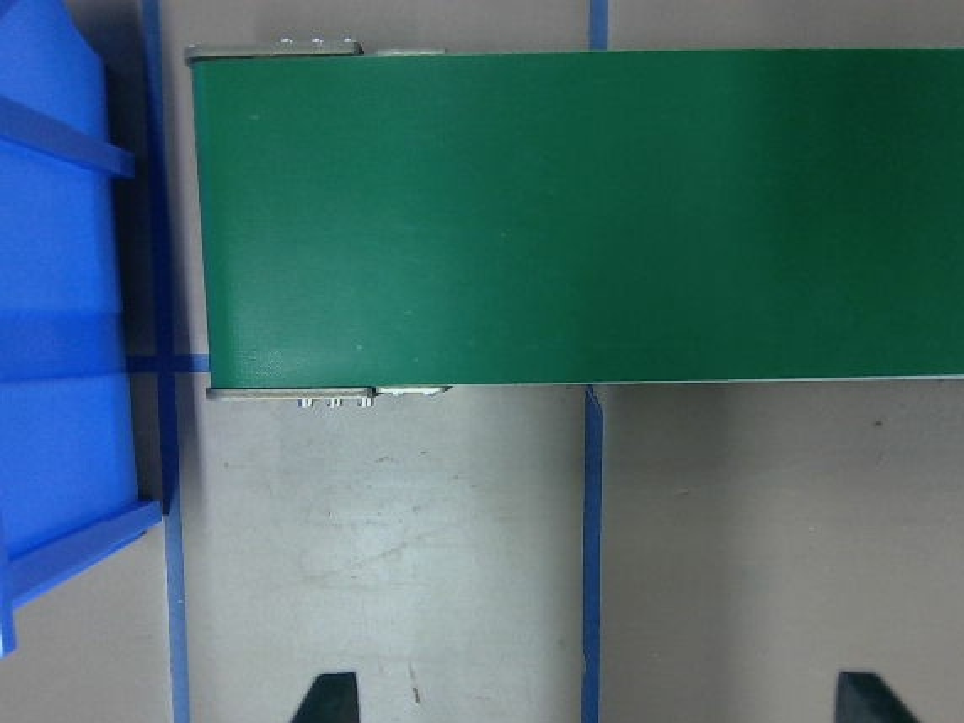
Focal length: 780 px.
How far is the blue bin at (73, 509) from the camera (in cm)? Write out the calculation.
Actual size ≈ 26.3 cm
Opposite edges: (80, 36), (80, 570)
Size in the image = 570 − 36 = 534 px
Distance = focal length × actual size ÷ size in the image = 780 × 26.3 ÷ 534 = 38.4 cm
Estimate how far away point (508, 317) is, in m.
0.367
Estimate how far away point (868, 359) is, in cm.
36.9
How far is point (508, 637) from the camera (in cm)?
45.7
